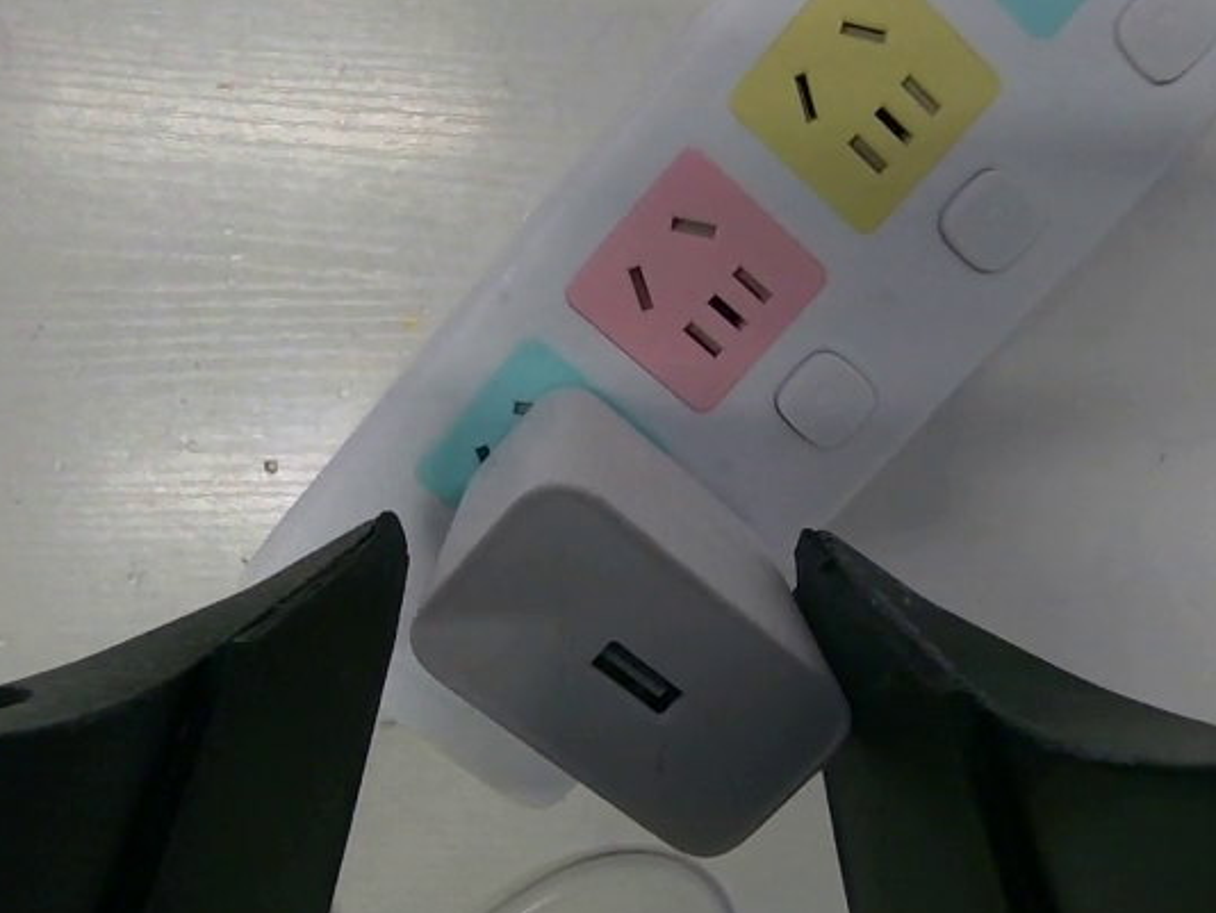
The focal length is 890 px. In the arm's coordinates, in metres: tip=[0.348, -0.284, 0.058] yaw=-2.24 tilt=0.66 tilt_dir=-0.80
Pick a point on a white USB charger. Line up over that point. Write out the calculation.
White USB charger: pixel (625, 652)
Where the gripper would land: (596, 546)
Offset right in the image: about 0.002 m
Offset up in the image: about 0.001 m
Image right, in the arm's axes = (cos(yaw), sin(yaw)) = (cos(-2.24), sin(-2.24)) = (-0.620, -0.784)
Image up, in the arm's axes = (-sin(yaw), cos(yaw)) = (0.784, -0.620)
Move = offset right * image right + offset up * image up = 0.002 * (-0.620, -0.784) + 0.001 * (0.784, -0.620) = (0.000, -0.002) m
New position = tip + move = (0.348, -0.284) + (0.000, -0.002) = (0.348, -0.286) m
Length of the move = sqrt(0.000^2 + (-0.002)^2) = 0.002 m
Already lined up (within 0.02 m)? 0.002 < 0.02, so yes
